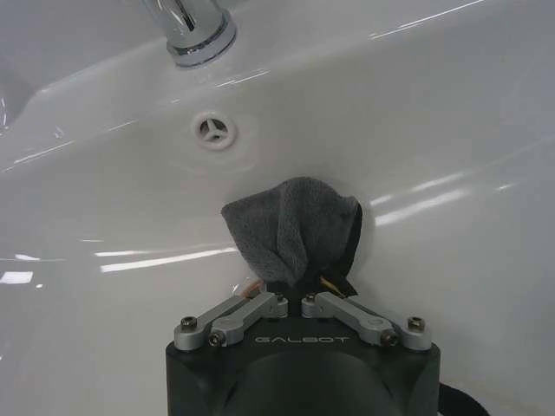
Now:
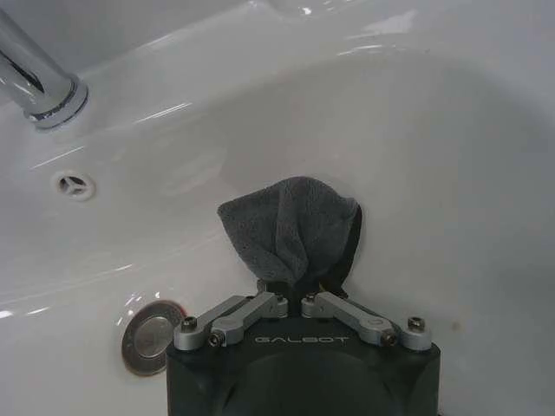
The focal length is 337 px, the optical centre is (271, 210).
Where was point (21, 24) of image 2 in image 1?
out of view
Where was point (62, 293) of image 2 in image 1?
[172, 254]
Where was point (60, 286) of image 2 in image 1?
[171, 246]
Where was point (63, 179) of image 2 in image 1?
[205, 122]
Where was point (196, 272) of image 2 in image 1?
hidden
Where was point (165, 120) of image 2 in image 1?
[334, 59]
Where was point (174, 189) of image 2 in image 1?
[323, 146]
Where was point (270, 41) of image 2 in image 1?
out of view
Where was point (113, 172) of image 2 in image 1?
[260, 118]
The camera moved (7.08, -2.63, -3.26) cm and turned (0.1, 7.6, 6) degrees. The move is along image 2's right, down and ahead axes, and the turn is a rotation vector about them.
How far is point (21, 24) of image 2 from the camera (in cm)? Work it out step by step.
In image 1: out of view, so can't triangulate
Estimated depth: about 23.8 cm
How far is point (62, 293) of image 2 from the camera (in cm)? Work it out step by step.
In image 1: (172, 254)
Lens distortion: small
Without the rotation = (172, 254) rotated by (-0.1, -7.6, -6) degrees = (127, 270)
Parallax in x = 127 - 62 = 65 px
Pixels from centre = 127 - 271 = -144 px
Depth = (focal length * move right - pixels from centre * move ahead) / parallax = (337 * 7.08 - (-144) * (-3.26)) / 65 = (2385.96 - 469.44) / 65 = 1916.52 / 65 = 29.5 cm
